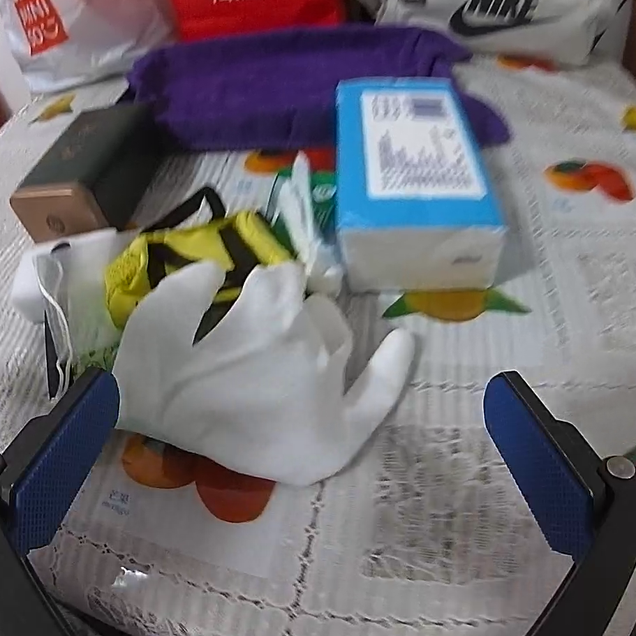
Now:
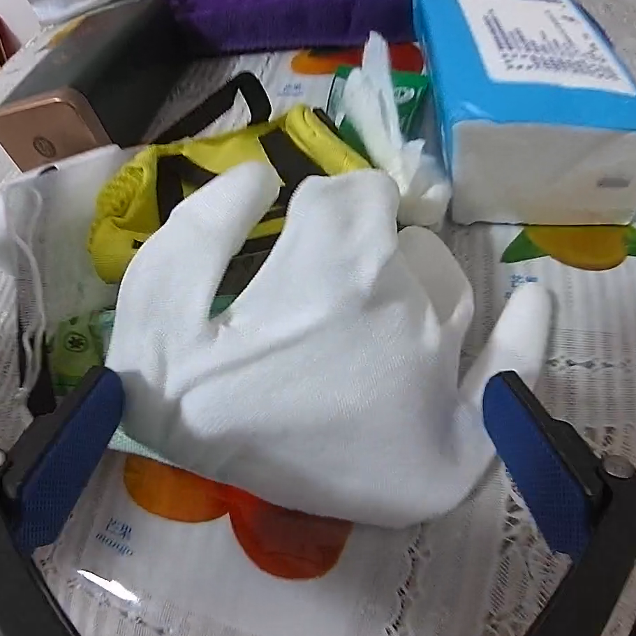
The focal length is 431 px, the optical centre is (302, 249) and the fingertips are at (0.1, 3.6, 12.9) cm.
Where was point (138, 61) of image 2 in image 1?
[127, 157]
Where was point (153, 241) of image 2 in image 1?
[146, 301]
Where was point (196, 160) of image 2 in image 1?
[174, 247]
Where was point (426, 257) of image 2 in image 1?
[323, 315]
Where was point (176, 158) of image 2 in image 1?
[160, 245]
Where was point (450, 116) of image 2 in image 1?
[341, 221]
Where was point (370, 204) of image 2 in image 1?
[289, 284]
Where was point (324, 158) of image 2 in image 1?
[259, 251]
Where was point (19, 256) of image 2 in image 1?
[51, 311]
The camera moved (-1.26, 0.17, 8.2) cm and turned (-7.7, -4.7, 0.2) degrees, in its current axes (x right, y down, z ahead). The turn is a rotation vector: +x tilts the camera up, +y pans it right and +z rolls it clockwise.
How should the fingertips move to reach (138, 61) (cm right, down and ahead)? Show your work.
In image 1: (127, 157)
Lens distortion: too large to triangulate
Estimated depth: about 22.8 cm
Right of the camera: about -9.9 cm
Down from the camera: about -11.3 cm
Offset = (right, down, depth) - fingertips = (-9.9, -11.3, 22.8) - (0.1, 3.6, 12.9) = (-10.0, -14.9, 9.9) cm
If I closed now, would that point be between the fingertips? no
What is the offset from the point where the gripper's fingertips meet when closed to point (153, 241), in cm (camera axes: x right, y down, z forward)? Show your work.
In image 1: (146, 301)
Lens distortion: too large to triangulate
Estimated depth: about 11.0 cm
Right of the camera: about -4.0 cm
Down from the camera: about -0.2 cm
Offset = (right, down, depth) - fingertips = (-4.0, -0.2, 11.0) - (0.1, 3.6, 12.9) = (-4.1, -3.8, -1.9) cm
If I closed now, would that point be between the fingertips? no
